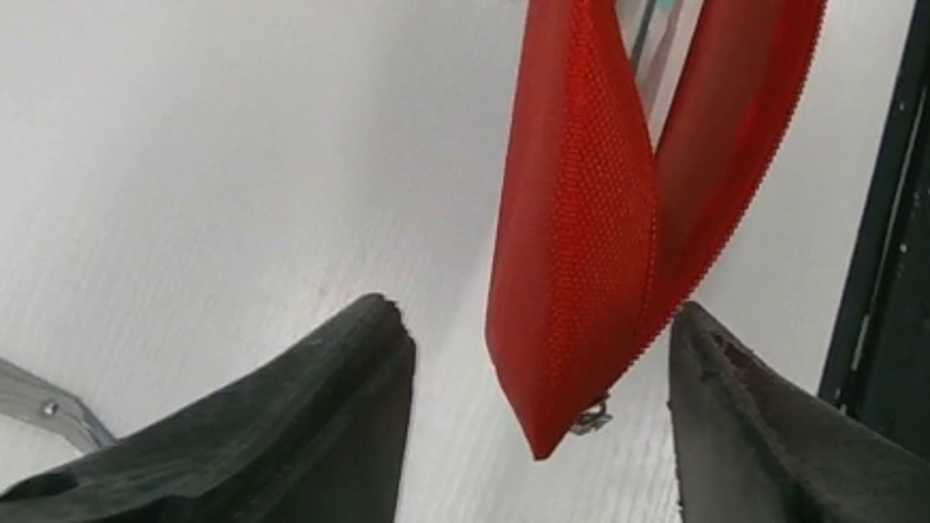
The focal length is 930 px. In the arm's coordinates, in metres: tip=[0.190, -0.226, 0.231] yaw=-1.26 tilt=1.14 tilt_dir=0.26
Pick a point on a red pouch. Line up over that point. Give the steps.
Red pouch: at (617, 218)
Where the gripper would land: (533, 316)
Error right in the image ≈ 0.014 m
Error up in the image ≈ 0.017 m
Image right, in the arm's axes = (cos(yaw), sin(yaw)) = (cos(-1.26), sin(-1.26)) = (0.306, -0.952)
Image up, in the arm's axes = (-sin(yaw), cos(yaw)) = (0.952, 0.306)
Move = error right · image right + error up · image up = 0.014 · (0.306, -0.952) + 0.017 · (0.952, 0.306) = (0.020, -0.008) m
New position = tip + move = (0.190, -0.226) + (0.020, -0.008) = (0.210, -0.234) m
Distance to move = √(0.020² + (-0.008)²) = 0.022 m
Lined up before the move (within 0.02 m)? 0.022 ≥ 0.02, so no
